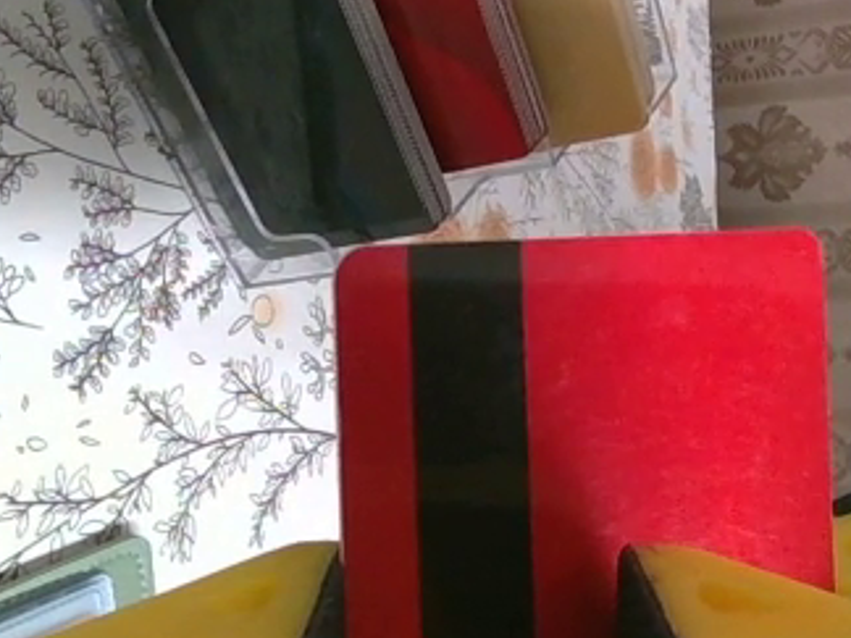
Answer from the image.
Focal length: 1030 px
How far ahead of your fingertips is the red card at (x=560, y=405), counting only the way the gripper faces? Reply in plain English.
Along the gripper's pointing direction, the red card at (x=560, y=405) lies ahead of the fingertips by 0.3 in.
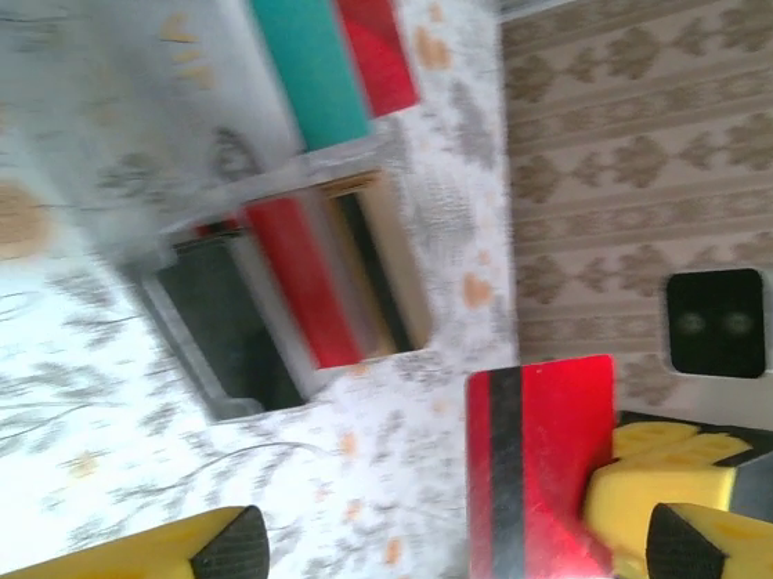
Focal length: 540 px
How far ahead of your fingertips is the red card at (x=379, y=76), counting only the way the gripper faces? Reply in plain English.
Along the gripper's pointing direction, the red card at (x=379, y=76) lies ahead of the fingertips by 7.7 in.
